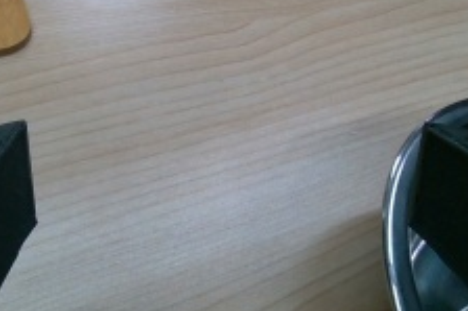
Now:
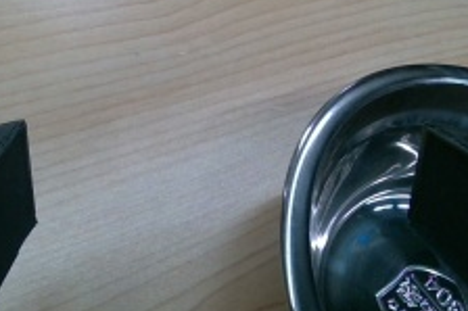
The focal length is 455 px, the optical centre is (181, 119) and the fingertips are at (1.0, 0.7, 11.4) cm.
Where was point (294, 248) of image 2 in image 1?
[397, 261]
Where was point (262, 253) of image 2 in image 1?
[346, 269]
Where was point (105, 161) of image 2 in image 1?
[199, 179]
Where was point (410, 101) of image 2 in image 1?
out of view
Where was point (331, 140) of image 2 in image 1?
[418, 163]
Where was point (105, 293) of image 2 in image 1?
[206, 299]
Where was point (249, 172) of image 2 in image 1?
[331, 192]
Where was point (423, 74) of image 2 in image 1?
out of view
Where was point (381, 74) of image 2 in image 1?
[464, 103]
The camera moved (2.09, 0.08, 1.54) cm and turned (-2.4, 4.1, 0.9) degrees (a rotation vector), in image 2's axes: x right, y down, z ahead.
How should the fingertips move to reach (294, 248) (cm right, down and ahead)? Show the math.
Match in image 1: (397, 261)
Lens distortion: small
Without the rotation = (397, 261) rotated by (2.4, -4.1, -0.9) degrees = (358, 233)
Shift in x = 358 − 294 = 64 px
Pixels from centre = 358 − 181 = 177 px
Depth = (focal length × move right − pixels from centre × move ahead) ÷ shift = (455 × 2.09 − 177 × 1.54) ÷ 64 = (950.95 − 272.58) ÷ 64 = 678.37 ÷ 64 = 10.6 cm
Right of the camera = (x − centre x) × depth ÷ focal length = (294 − 181) × 10.6 ÷ 455 = 2.6 cm
Down from the camera = (y − centre y) × depth ÷ focal length = (248 − 119) × 10.6 ÷ 455 = 3.0 cm
Offset = (right, down, depth) − fingertips = (2.6, 3.0, 10.6) − (1.0, 0.7, 11.4) = (1.6, 2.3, -0.8) cm
Between the fingers? no
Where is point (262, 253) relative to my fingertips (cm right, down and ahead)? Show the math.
Match in image 1: (346, 269)
Lens distortion: small
Without the rotation = (346, 269) rotated by (2.4, -4.1, -0.9) degrees = (310, 243)
Shift in x = 310 − 262 = 48 px
Pixels from centre = 310 − 181 = 129 px
Depth = (focal length × move right − pixels from centre × move ahead) ÷ shift = (455 × 2.09 − 129 × 1.54) ÷ 48 = (950.95 − 198.66) ÷ 48 = 752.29 ÷ 48 = 15.7 cm
Right of the camera = (x − centre x) × depth ÷ focal length = (262 − 181) × 15.7 ÷ 455 = 2.8 cm
Down from the camera = (y − centre y) × depth ÷ focal length = (253 − 119) × 15.7 ÷ 455 = 4.6 cm
Offset = (right, down, depth) − fingertips = (2.8, 4.6, 15.7) − (1.0, 0.7, 11.4) = (1.8, 3.9, 4.3) cm
Between the fingers? no
